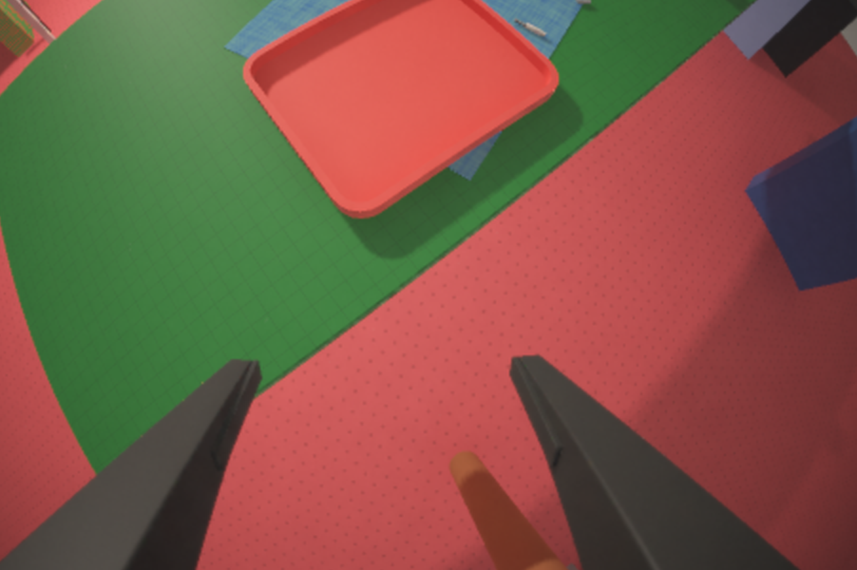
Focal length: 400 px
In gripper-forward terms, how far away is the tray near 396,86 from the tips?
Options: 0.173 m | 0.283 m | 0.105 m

0.283 m

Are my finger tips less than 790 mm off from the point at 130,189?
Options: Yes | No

Yes

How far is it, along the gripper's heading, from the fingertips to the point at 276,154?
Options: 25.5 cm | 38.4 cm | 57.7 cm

25.5 cm

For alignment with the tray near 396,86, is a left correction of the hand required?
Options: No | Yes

No

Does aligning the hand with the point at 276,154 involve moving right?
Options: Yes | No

No

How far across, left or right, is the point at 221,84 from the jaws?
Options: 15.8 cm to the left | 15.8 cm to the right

15.8 cm to the left

